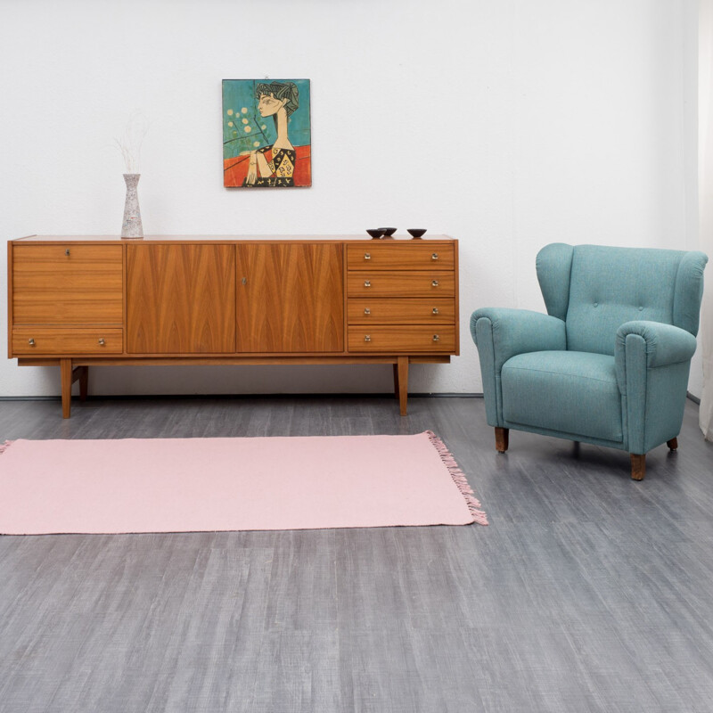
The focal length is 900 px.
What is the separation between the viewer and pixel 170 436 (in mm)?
4023

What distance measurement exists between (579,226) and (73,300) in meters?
2.66

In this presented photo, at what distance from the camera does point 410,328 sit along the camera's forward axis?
446cm

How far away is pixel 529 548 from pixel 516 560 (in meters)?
0.11

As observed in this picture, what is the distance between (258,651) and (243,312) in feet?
8.61

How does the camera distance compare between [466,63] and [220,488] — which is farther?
[466,63]

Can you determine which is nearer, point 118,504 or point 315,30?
point 118,504

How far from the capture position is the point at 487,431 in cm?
409

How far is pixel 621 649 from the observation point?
1984 millimetres

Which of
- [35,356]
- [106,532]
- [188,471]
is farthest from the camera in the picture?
[35,356]

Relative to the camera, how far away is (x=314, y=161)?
189 inches

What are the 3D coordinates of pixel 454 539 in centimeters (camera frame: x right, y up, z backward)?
(29, -55, -269)

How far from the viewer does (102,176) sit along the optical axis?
4773 mm

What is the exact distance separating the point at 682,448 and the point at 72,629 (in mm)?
2611

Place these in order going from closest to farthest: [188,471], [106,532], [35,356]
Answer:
1. [106,532]
2. [188,471]
3. [35,356]

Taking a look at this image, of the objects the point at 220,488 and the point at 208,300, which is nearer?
the point at 220,488

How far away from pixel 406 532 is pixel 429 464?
2.51ft

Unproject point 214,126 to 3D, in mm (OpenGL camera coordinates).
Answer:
(-755, 1223, -4770)

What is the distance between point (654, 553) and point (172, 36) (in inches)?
142

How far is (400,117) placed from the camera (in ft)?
15.7

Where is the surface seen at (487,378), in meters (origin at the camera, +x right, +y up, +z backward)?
(0.54, -0.09, -3.69)

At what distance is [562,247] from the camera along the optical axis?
4020 millimetres

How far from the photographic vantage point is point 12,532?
275 cm
